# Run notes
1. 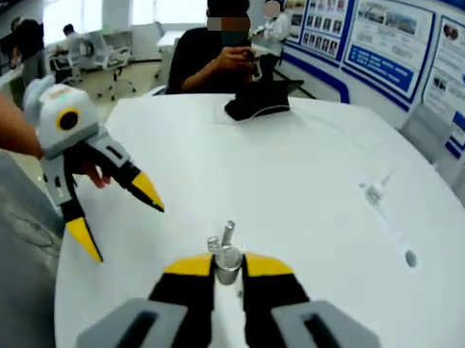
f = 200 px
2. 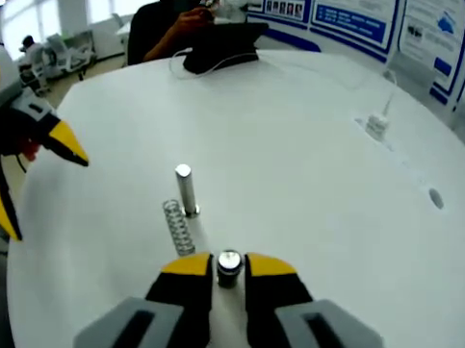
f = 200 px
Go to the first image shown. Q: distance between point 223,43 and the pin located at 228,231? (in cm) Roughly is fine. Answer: Around 89 centimeters
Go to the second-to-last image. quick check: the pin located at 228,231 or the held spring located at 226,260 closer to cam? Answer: The held spring
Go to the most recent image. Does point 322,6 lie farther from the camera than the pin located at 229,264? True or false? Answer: True
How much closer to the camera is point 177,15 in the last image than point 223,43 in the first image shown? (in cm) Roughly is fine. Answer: 15 centimeters
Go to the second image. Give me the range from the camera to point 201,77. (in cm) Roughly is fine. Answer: Around 42 centimeters
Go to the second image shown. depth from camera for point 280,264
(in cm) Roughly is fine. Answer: Around 9 centimeters
